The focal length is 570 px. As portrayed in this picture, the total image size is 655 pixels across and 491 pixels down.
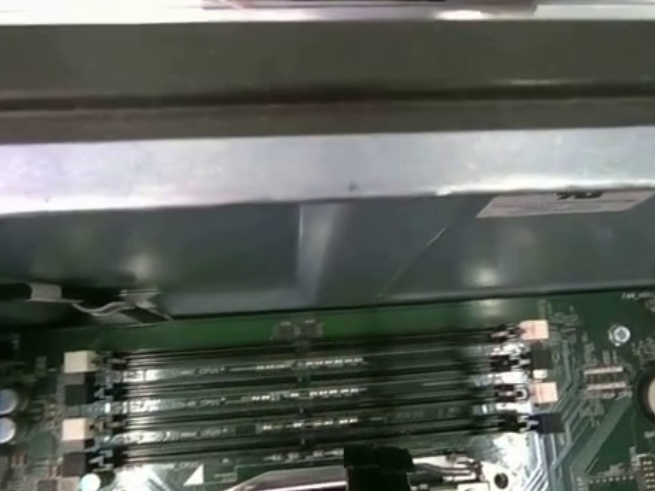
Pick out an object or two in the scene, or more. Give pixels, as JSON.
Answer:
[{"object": "case wall", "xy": [344, 213]}]

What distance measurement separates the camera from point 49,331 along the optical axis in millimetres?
195

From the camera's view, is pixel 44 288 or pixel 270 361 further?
pixel 270 361

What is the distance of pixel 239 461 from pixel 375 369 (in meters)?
0.06

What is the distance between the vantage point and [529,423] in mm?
186

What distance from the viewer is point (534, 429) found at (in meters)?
0.18

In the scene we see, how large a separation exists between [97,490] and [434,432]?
0.11 meters

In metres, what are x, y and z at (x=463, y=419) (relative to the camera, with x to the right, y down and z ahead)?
(0.048, 0.061, 0.193)

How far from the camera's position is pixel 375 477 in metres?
0.13

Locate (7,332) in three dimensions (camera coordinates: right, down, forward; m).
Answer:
(-0.106, 0.029, 0.187)

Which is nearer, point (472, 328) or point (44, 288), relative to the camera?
point (44, 288)

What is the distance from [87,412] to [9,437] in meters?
0.03

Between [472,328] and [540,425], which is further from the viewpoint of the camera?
[472,328]

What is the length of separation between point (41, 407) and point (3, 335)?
2.7cm

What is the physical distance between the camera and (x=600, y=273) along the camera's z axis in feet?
0.57

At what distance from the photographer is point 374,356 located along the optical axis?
19.7 centimetres

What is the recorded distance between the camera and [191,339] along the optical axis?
19.6 cm

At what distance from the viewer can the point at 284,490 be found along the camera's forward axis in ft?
0.60
